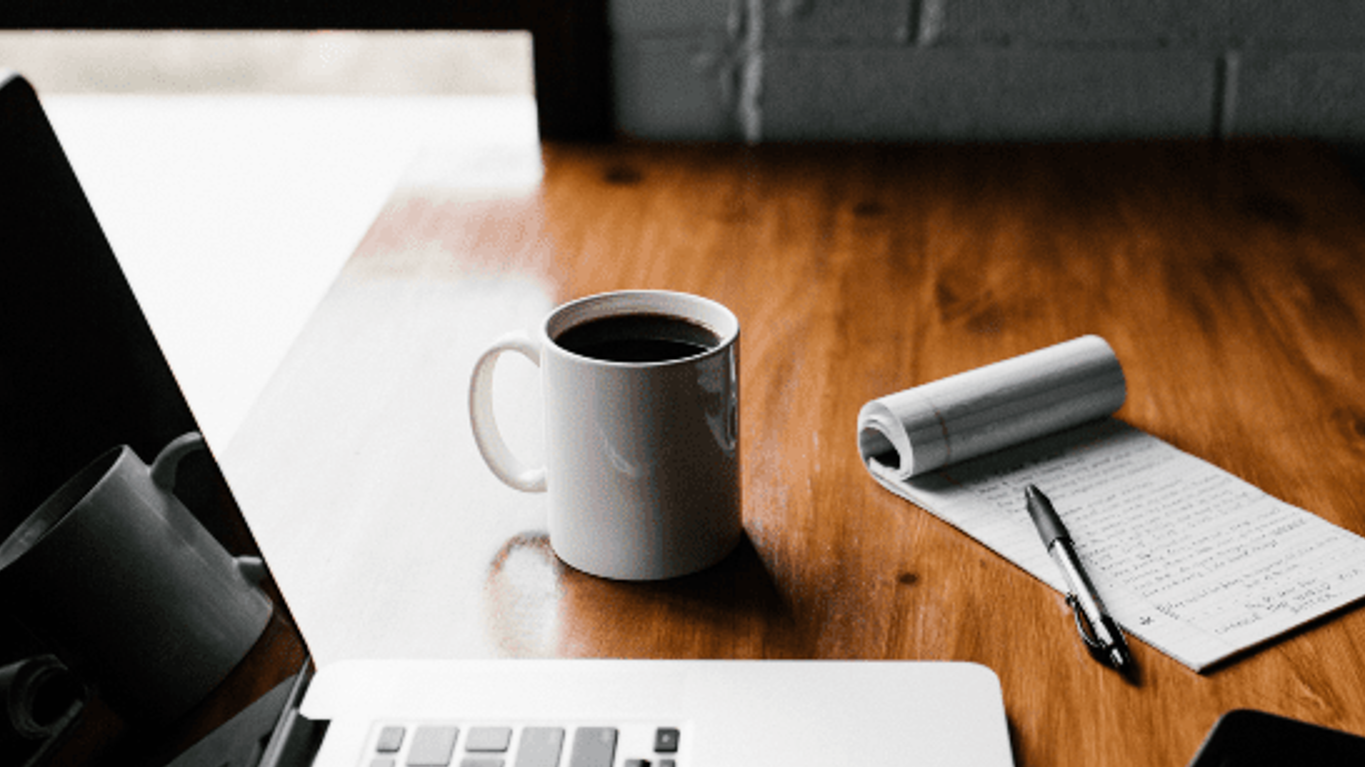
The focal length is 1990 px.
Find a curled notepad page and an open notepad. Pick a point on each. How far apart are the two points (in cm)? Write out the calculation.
Curled notepad page: at (991, 408), depth ≈ 76.0 cm
Open notepad: at (1116, 505), depth ≈ 73.0 cm
Offset in the image plane ≈ 5.7 cm
Depth offset = 76.0 - 73.0 = 3.0 cm
Total distance = √(offset in the image plane² + depth offset²) = √(5.7² + 3.0²) = 6.4 cm
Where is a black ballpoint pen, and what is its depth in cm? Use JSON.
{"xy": [1078, 588], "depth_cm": 67.1}
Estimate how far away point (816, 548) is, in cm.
70.7
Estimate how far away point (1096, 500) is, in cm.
73.4
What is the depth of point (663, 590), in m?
0.679
